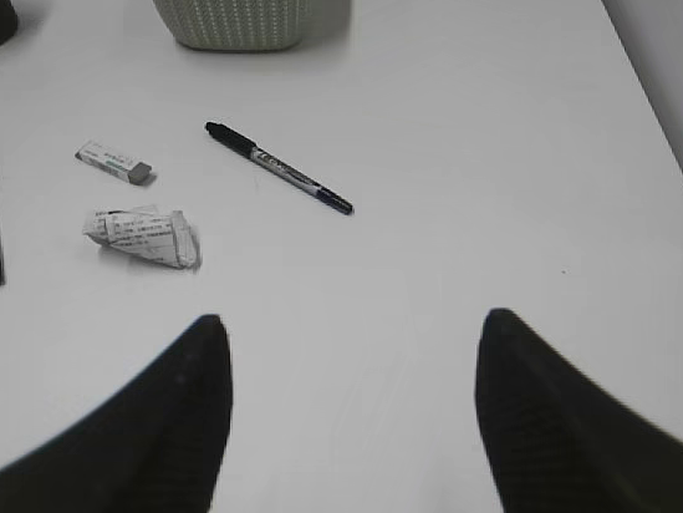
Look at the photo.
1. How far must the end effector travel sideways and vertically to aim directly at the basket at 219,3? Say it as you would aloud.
left ten centimetres / up four centimetres
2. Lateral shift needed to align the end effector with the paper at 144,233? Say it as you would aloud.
left thirteen centimetres
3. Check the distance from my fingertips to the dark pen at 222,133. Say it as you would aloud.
thirty-eight centimetres
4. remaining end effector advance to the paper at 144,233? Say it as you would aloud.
twenty-five centimetres
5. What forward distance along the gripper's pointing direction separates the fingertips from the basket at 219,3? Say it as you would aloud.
forty-two centimetres
